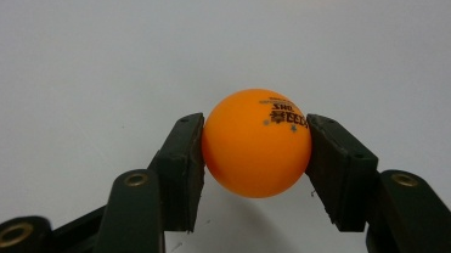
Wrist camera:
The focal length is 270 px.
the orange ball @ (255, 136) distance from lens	8 cm
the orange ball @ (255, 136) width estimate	3 cm
